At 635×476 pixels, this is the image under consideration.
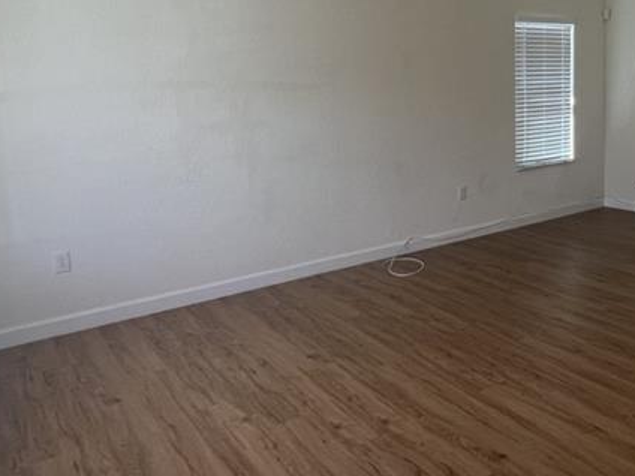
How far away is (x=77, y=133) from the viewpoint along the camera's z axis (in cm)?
360

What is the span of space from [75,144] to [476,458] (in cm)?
276

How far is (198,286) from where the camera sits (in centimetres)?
415

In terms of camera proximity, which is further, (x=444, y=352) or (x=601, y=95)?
(x=601, y=95)

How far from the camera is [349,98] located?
168 inches

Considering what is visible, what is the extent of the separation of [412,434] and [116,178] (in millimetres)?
2340

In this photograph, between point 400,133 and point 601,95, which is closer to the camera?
point 400,133

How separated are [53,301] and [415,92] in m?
2.83

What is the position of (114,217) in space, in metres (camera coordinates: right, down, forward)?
(-1.14, -0.18, 3.81)

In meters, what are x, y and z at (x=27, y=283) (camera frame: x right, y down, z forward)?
(-1.53, 0.19, 3.72)

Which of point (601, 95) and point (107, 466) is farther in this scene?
point (601, 95)

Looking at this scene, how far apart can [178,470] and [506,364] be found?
1.55 meters

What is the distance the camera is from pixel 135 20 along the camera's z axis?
11.6ft

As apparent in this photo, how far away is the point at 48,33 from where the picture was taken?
3409mm

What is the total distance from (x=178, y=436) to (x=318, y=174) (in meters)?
2.13

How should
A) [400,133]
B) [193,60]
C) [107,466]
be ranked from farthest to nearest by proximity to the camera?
[400,133], [193,60], [107,466]

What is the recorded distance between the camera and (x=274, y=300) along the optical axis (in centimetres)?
411

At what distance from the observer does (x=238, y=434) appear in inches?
105

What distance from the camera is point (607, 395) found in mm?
2546

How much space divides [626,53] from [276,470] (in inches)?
206

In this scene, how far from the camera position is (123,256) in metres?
3.90

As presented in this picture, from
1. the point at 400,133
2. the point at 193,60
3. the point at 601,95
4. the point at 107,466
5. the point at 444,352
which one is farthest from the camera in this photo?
the point at 601,95

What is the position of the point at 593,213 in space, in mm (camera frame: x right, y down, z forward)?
(3014, -272, 5712)
